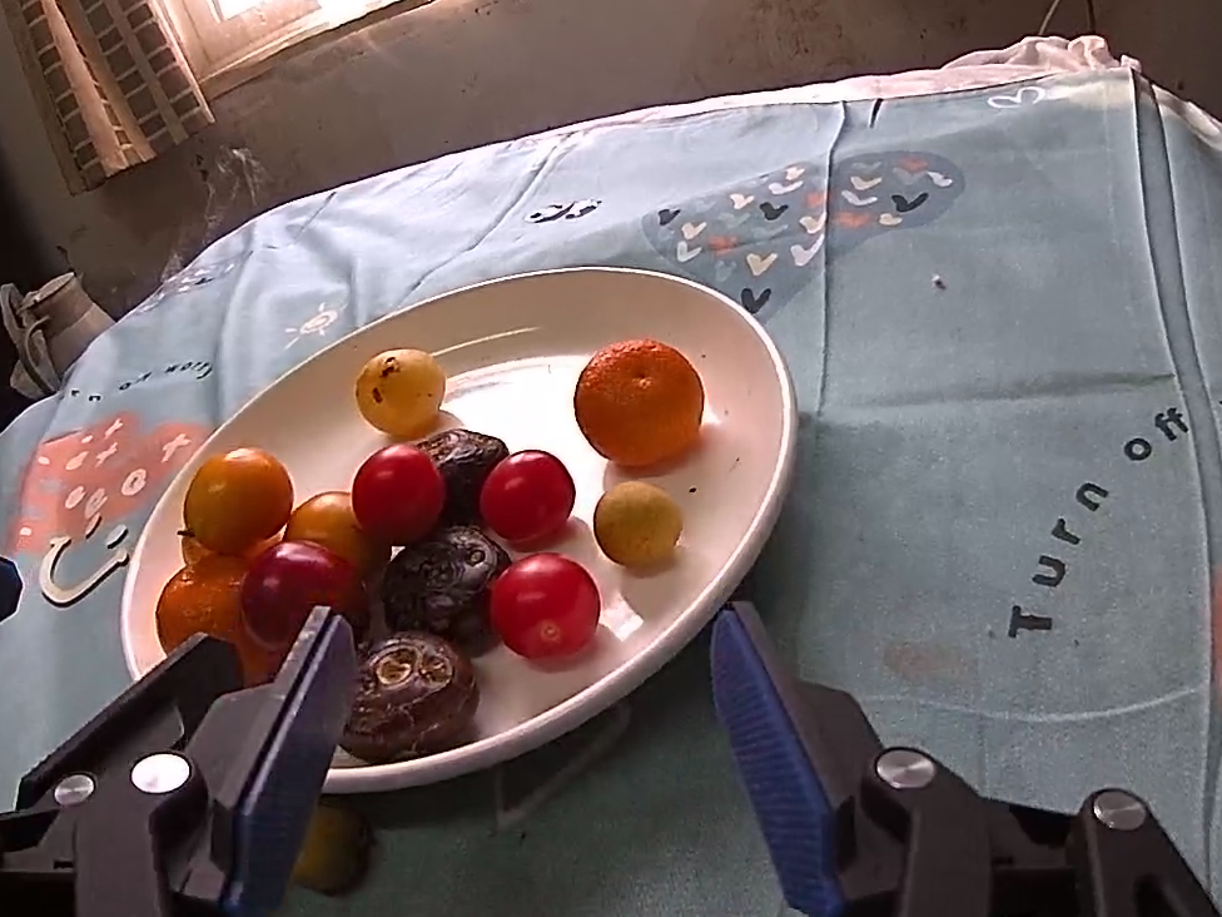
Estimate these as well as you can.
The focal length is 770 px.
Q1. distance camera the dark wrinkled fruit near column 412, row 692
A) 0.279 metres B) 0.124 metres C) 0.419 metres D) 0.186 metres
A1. D

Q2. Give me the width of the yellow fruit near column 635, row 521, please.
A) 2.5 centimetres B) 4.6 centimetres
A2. A

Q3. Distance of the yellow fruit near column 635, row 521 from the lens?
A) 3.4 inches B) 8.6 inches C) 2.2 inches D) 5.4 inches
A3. B

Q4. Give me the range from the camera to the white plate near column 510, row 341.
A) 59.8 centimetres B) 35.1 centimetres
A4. B

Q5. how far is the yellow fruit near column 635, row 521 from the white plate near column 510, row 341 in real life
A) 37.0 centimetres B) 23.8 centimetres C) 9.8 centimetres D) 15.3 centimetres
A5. D

